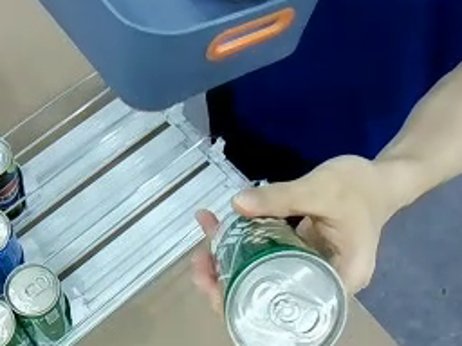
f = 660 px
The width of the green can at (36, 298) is 5cm.
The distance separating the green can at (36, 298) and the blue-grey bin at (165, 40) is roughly 27cm.
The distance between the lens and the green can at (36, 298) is 59cm.
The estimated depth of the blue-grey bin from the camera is 43cm.
